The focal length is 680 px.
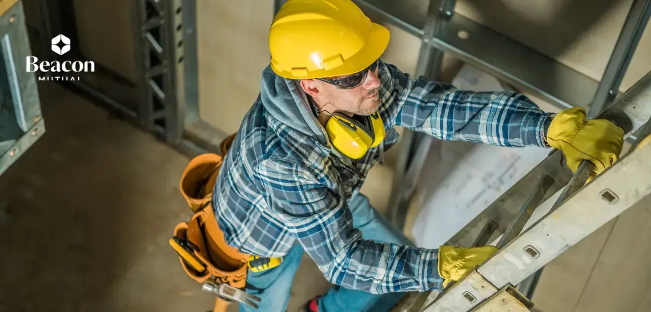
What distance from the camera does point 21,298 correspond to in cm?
352

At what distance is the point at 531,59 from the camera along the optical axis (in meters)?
2.70

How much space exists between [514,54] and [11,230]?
2824 mm

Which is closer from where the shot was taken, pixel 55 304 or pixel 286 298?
pixel 286 298

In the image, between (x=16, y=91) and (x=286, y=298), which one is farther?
(x=286, y=298)

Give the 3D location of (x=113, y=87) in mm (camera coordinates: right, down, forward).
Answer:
(-1364, -440, 4398)

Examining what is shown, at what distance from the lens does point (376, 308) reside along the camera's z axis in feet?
9.66

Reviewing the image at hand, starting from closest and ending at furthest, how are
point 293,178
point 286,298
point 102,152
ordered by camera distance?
point 293,178
point 286,298
point 102,152

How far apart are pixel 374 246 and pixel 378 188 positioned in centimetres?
154

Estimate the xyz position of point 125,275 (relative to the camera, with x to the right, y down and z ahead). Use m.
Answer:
(-1.08, 0.64, 3.67)

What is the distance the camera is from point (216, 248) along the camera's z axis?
267 centimetres

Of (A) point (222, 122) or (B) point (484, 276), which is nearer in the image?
(B) point (484, 276)

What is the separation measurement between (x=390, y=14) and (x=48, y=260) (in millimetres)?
2272

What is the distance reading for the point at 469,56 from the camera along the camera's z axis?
269 centimetres

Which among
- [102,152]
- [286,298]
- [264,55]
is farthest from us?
[102,152]

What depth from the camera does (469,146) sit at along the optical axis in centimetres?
306

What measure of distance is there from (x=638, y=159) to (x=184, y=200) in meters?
3.05

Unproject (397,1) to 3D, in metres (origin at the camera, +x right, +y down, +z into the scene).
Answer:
(0.31, -0.66, 2.91)

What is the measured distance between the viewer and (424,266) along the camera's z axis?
6.52 feet

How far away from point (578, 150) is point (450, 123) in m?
0.54

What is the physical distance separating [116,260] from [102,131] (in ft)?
3.21

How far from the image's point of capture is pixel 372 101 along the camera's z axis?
2.14m

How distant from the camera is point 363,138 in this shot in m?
2.18
